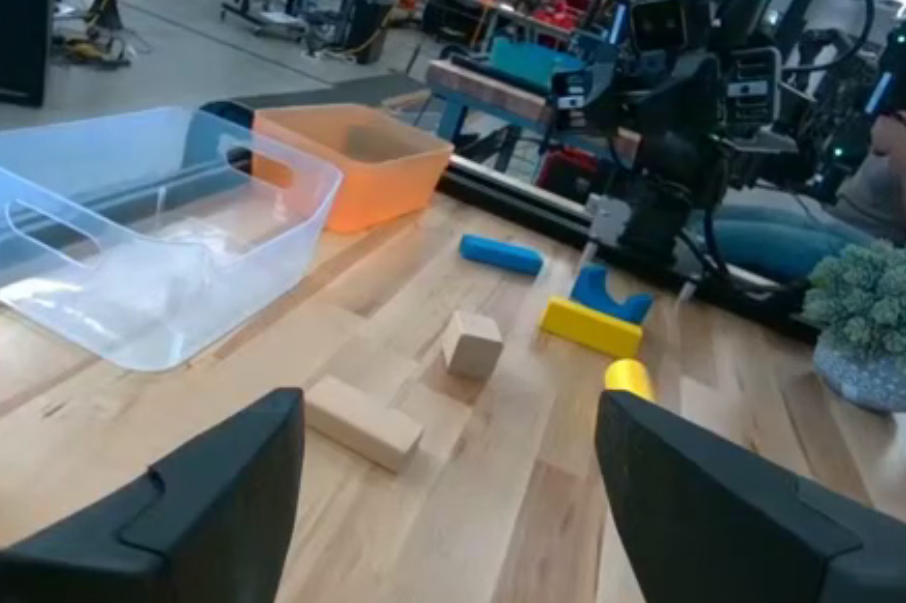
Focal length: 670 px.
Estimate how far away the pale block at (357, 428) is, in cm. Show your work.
Actual span ≈ 2.7 cm
Opposite edges: (348, 446), (372, 400)
Apparent span = sqrt((372 - 348)^2 + (446 - 400)^2) = 52 px
Depth = focal length * actual span / apparent span = 670 * 2.7 / 52 = 34.8 cm
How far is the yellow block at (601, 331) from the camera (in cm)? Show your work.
Actual span ≈ 7.5 cm
Opposite edges: (546, 311), (638, 345)
Apparent span = sqrt((638 - 546)^2 + (345 - 311)^2) = 98 px
Depth = focal length * actual span / apparent span = 670 * 7.5 / 98 = 51.3 cm
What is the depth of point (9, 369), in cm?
31.5
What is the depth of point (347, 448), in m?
0.340
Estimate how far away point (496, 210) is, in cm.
75.1
